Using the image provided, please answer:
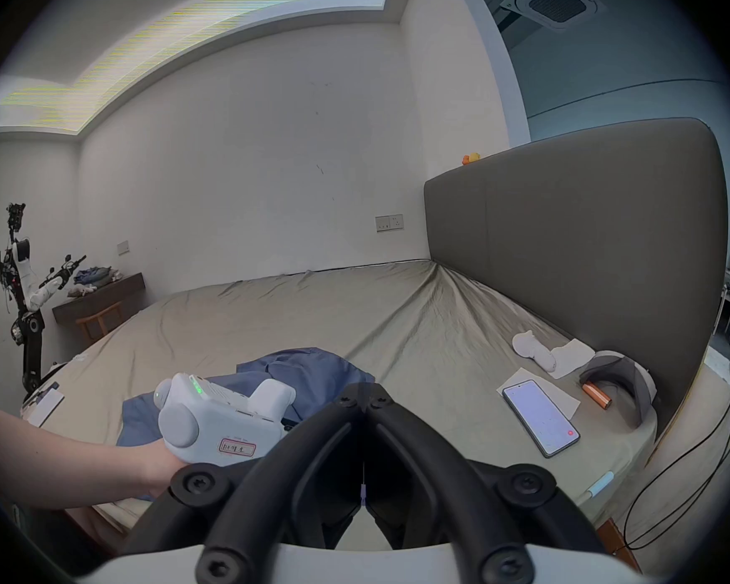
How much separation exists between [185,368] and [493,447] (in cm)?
76.5

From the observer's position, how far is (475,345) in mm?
527

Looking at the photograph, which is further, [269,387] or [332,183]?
[332,183]

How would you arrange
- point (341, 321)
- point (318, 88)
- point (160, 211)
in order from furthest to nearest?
point (160, 211) > point (318, 88) > point (341, 321)

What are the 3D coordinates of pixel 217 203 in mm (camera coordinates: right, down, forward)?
(-981, -585, 1317)

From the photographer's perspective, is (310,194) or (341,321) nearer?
(341,321)

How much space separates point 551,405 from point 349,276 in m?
1.115

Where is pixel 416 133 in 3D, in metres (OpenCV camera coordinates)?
(0.338, -1.030, 1.305)

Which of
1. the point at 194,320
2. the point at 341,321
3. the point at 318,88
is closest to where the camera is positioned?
the point at 341,321

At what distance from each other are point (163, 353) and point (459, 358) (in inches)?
36.68

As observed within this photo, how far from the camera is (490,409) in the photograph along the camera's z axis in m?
0.341

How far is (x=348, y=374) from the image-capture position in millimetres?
451

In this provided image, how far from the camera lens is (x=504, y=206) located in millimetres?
654

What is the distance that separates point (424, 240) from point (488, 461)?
4.666ft

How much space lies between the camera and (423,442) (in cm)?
6.4

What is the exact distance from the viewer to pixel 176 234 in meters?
1.335

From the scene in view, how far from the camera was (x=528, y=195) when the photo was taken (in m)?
0.528

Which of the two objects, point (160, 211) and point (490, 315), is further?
point (160, 211)

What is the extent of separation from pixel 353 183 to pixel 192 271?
4.278 ft

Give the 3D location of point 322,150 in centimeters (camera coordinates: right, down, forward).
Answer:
(-26.6, -88.2, 129.7)

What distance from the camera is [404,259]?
155.7 centimetres

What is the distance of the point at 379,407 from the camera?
8.6 centimetres

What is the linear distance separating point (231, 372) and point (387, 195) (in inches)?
51.47
